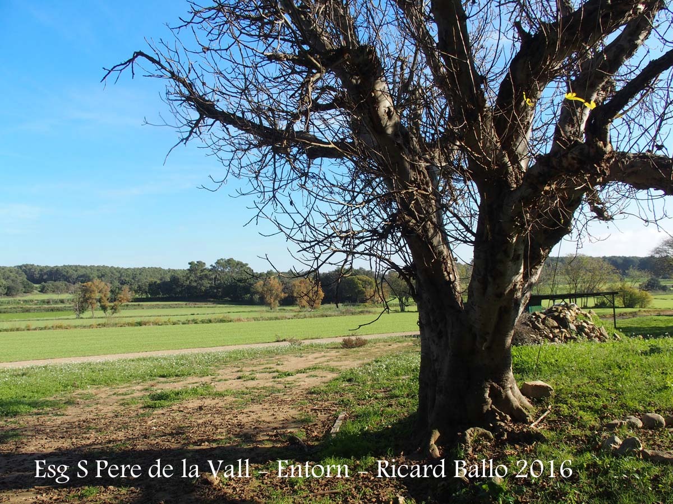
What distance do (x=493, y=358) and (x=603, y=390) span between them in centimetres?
241

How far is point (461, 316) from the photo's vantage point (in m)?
5.48

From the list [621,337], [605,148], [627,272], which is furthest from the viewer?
[627,272]

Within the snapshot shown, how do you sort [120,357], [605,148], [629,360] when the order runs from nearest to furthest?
[605,148], [629,360], [120,357]

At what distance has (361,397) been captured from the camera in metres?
9.26

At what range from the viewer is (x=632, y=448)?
174 inches

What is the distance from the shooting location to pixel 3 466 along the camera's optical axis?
6.27m

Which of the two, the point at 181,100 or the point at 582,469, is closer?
the point at 582,469

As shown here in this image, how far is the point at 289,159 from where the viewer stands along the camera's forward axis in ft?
16.7

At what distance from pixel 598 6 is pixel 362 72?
2.58 metres

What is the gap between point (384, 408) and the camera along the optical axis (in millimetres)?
7973

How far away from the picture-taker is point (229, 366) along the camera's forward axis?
55.7ft

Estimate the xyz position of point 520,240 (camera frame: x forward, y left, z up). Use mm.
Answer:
(4793, -2004, 125)

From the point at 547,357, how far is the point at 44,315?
88479 millimetres

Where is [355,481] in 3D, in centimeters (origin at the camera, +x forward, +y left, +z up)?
(500, -22, -262)

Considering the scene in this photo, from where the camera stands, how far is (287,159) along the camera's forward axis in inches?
200

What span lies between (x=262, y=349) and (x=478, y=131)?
21.8 metres

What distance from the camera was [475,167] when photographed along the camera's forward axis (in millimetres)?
4762

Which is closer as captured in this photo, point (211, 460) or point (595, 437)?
point (595, 437)

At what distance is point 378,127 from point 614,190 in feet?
9.78

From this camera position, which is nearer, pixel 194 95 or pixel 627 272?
pixel 194 95

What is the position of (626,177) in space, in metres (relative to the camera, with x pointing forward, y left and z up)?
(4.75, -3.13, 0.80)

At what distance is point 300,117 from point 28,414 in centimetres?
953
